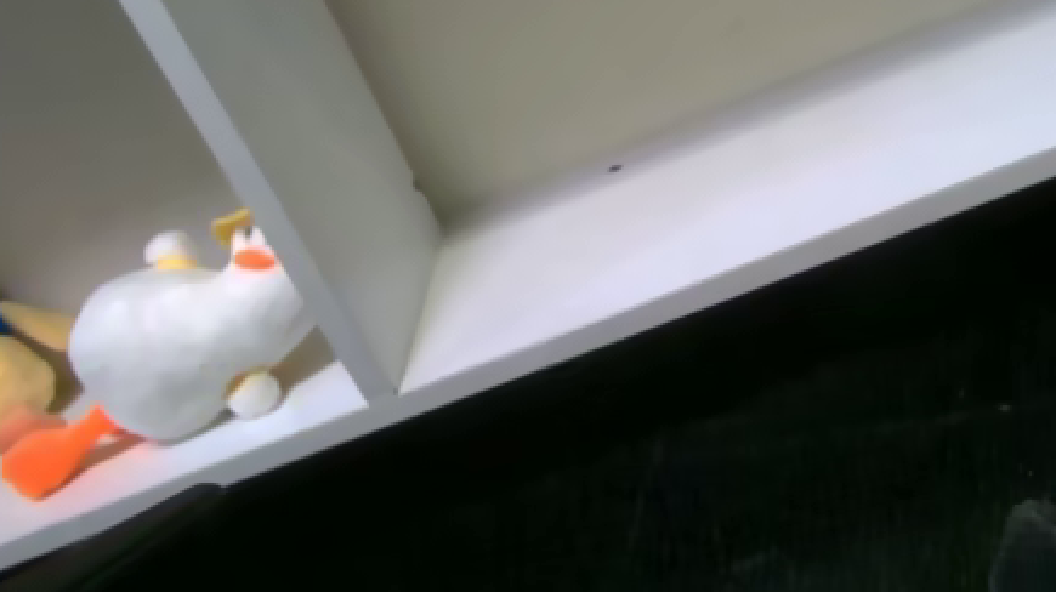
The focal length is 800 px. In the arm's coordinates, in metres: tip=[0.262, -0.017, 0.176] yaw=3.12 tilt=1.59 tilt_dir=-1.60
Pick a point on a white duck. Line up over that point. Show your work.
White duck: at (183, 328)
Where the gripper would land: below the picture
Offset right in the picture: about -0.218 m
Offset up in the picture: about 0.211 m
Picture right, in the arm's axes = (cos(yaw), sin(yaw)) = (cos(3.12), sin(3.12)) = (-1.000, 0.022)
Picture up, in the arm's axes = (-sin(yaw), cos(yaw)) = (-0.022, -1.000)
Move = offset right * picture right + offset up * picture up = -0.218 * (-1.000, 0.022) + 0.211 * (-0.022, -1.000) = (0.213, -0.216) m
Target = tip + move = (0.262, -0.017) + (0.213, -0.216) = (0.475, -0.233) m
Distance to move = sqrt(0.213^2 + (-0.216)^2) = 0.303 m
Lined up before moving (within 0.02 m)? 0.303 >= 0.02, so no
